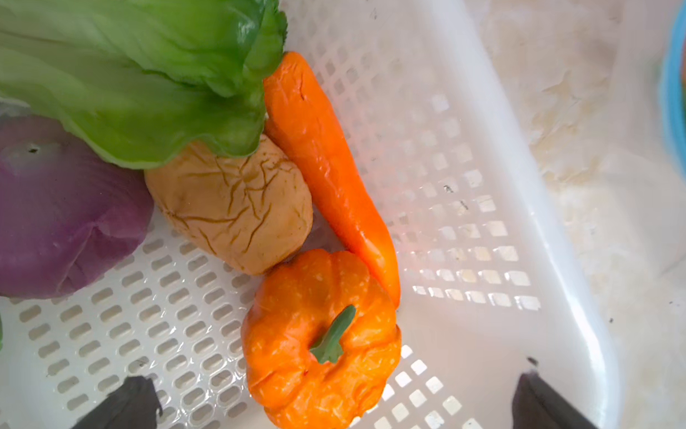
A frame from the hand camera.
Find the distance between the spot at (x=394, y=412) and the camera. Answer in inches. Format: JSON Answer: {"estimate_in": 7}
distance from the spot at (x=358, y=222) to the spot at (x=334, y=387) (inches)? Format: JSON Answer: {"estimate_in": 3}
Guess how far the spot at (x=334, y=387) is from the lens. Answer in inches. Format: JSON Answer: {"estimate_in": 7}
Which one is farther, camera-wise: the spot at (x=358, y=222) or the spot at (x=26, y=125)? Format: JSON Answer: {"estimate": "spot at (x=358, y=222)"}
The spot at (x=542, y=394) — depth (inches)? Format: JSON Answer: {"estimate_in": 3}
